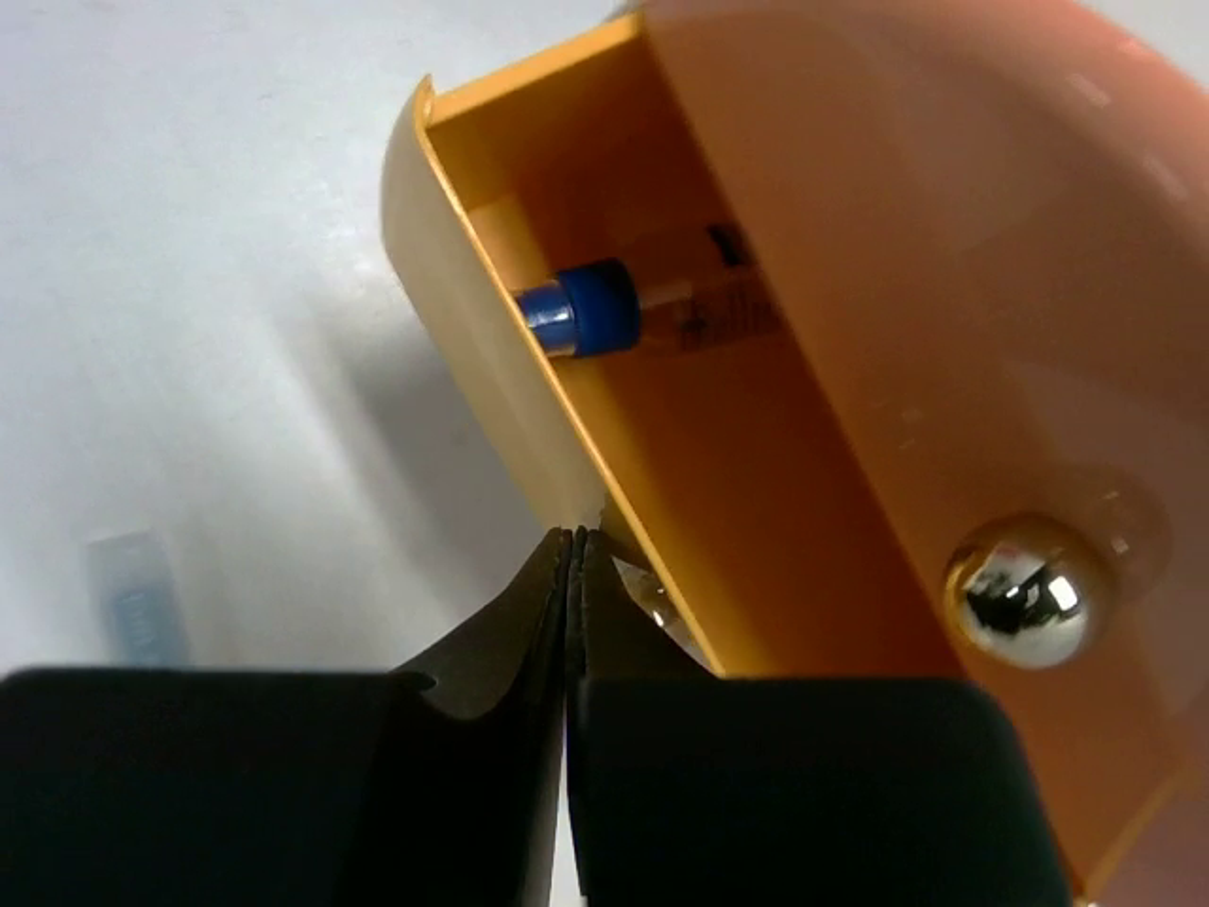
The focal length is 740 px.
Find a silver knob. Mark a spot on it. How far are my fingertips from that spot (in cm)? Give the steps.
Where the fingertips would meet: pixel (573, 547), depth ≈ 14.9 cm
Silver knob: pixel (1030, 594), depth ≈ 10.2 cm
Ahead = object depth − fingertip depth = 10.2 − 14.9 = -4.7 cm
Right of the fingertips ≈ 6.6 cm
Down from the fingertips ≈ 0.2 cm
Distance = √(ahead² + right² + down²) = √((-4.7)² + 6.6² + 0.2²) = 8.1 cm
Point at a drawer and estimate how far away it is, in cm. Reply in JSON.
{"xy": [800, 473], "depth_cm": 20.2}
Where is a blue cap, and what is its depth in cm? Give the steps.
Position in the image: (586, 312)
Edges: (569, 269), (592, 355)
Apparent size = √((592 − 569)² + (355 − 269)²) = 89 px
Real size ≈ 2.0 cm
Distance from the camera = focal length × real size / apparent size = 740 × 2.0 / 89 = 16.6 cm
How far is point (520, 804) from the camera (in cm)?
6.0
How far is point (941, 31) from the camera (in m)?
0.09
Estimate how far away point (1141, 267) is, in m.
0.08
